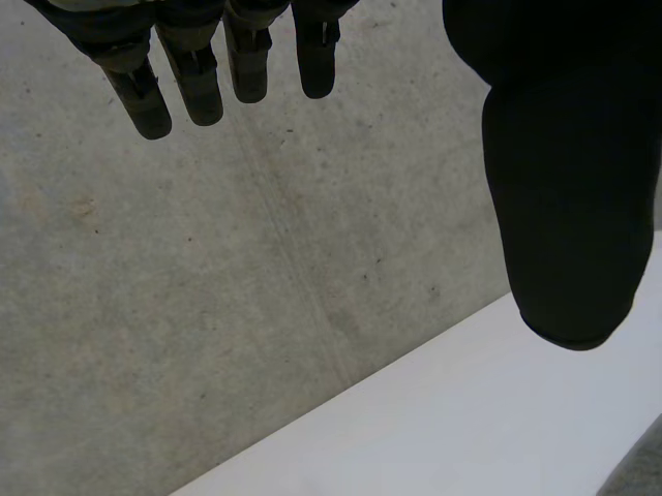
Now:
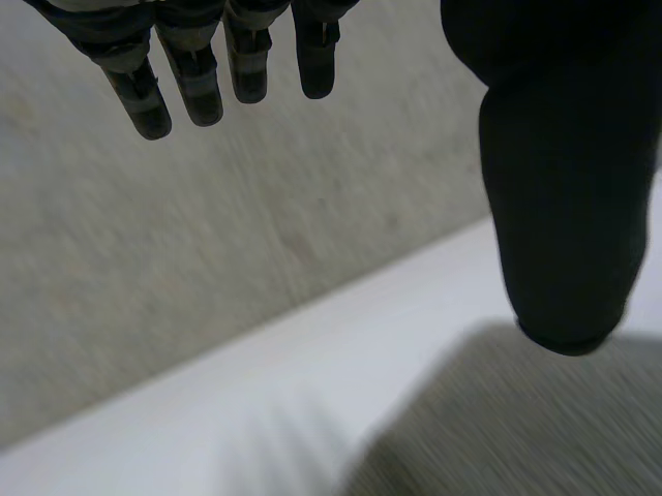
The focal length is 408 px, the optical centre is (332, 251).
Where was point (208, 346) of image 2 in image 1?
[260, 433]
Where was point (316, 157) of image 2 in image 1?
[357, 235]
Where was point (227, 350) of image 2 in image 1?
[280, 437]
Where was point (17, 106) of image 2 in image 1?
[83, 207]
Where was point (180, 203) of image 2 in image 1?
[231, 287]
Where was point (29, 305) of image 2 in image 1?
[86, 399]
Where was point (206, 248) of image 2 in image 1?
[256, 331]
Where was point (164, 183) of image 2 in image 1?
[216, 269]
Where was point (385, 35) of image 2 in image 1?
[413, 119]
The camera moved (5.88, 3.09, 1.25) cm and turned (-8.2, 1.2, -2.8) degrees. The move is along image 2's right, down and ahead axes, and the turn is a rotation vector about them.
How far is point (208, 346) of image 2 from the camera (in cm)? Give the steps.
Same point in image 1: (260, 433)
Lens distortion: small
Corrected for the turn = (260, 433) rotated by (8.2, -1.2, 2.8) degrees = (248, 364)
Disparity in x = 248 - 208 = 40 px
Pixels from centre = 248 - 332 = -84 px
Depth = (focal length × move right - pixels from centre × move ahead) / disparity = (408 × 5.88 - (-84) × 1.25) / 40 = (2399.04 - (-105)) / 40 = 2504.04 / 40 = 62.6 cm
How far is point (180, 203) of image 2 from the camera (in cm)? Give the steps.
Same point in image 1: (231, 287)
Lens distortion: small
Corrected for the turn = (231, 287) rotated by (8.2, -1.2, 2.8) degrees = (222, 223)
Disparity in x = 222 - 180 = 42 px
Pixels from centre = 222 - 332 = -110 px
Depth = (focal length × move right - pixels from centre × move ahead) / disparity = (408 × 5.88 - (-110) × 1.25) / 42 = (2399.04 - (-137.5)) / 42 = 2536.54 / 42 = 60.4 cm
